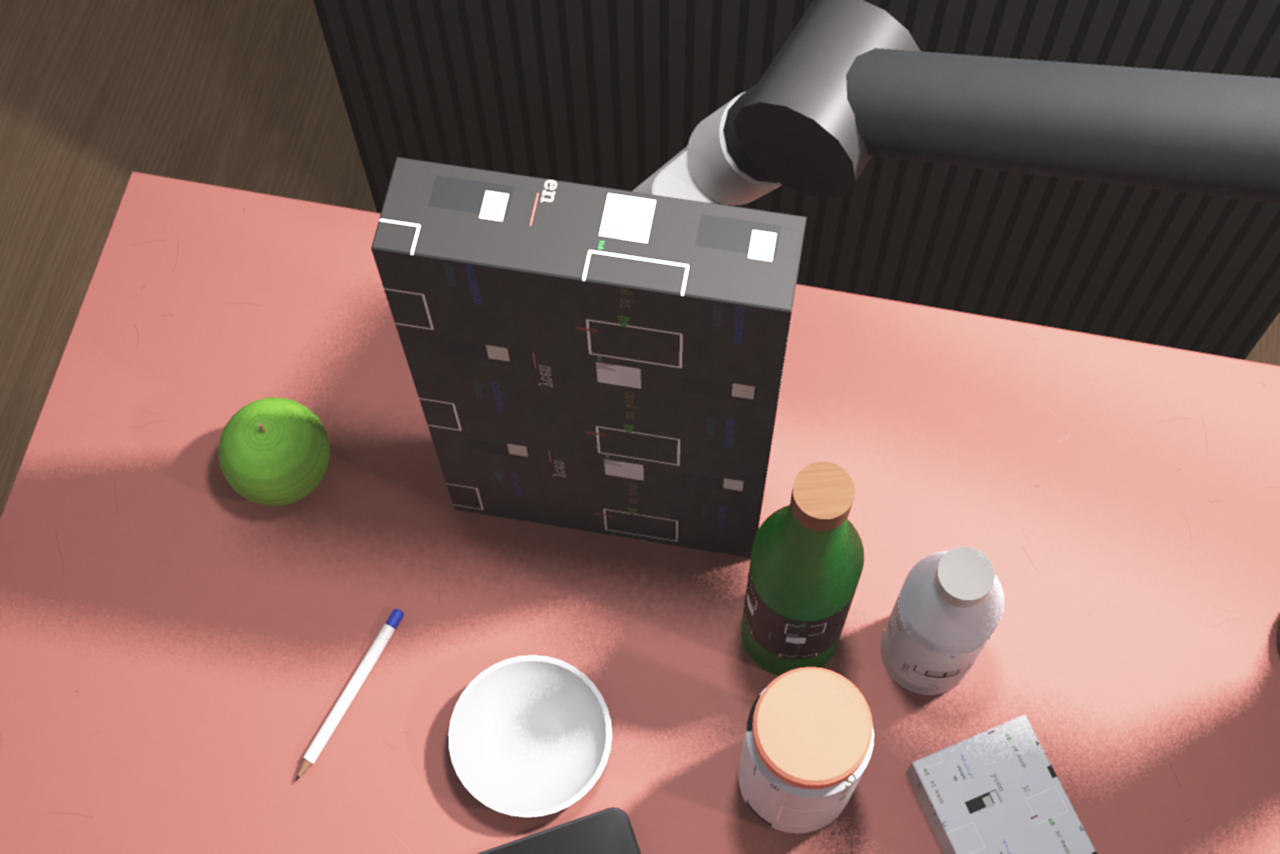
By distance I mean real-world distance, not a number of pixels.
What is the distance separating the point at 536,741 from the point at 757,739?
178 millimetres

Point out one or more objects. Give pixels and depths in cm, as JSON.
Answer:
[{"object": "bottle", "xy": [942, 620], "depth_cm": 89.2}]

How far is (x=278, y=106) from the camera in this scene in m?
2.239

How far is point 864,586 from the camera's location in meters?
1.021

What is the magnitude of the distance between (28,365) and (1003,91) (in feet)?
5.451

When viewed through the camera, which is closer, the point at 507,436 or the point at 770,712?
the point at 770,712

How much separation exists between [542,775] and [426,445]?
0.227 meters

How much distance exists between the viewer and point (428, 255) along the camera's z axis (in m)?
0.742

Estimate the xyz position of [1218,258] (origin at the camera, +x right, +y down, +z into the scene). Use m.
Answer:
(0.552, -0.161, 1.581)

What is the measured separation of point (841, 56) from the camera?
2.480ft

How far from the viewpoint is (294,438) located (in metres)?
1.003

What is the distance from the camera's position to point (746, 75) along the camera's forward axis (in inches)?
57.75

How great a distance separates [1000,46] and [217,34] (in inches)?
51.10

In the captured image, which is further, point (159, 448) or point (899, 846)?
point (159, 448)

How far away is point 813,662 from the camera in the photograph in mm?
975

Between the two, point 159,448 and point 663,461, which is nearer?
point 663,461

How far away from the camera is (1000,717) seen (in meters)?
0.987

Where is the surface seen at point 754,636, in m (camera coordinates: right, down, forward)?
(0.067, 0.122, 0.962)
